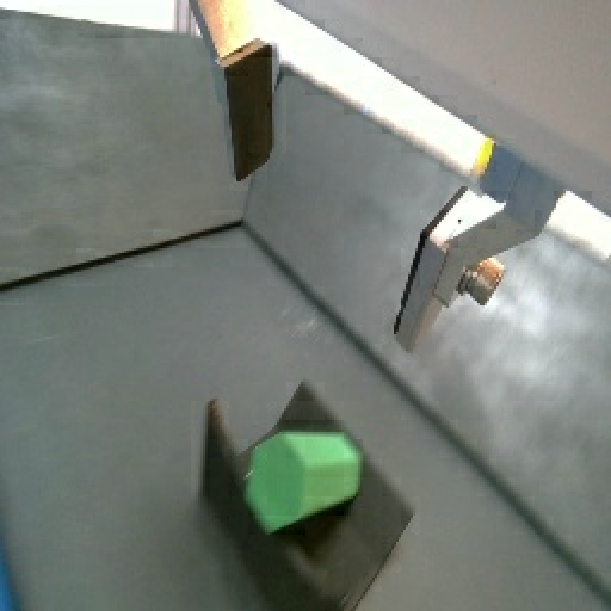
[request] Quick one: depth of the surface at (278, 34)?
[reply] 70.4 cm or so.
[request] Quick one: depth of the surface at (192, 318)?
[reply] 40.5 cm or so.
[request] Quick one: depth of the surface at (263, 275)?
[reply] 49.0 cm or so.
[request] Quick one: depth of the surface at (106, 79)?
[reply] 43.6 cm or so.
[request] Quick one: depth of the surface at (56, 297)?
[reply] 37.8 cm or so.
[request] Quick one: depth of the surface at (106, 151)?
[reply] 43.1 cm or so.
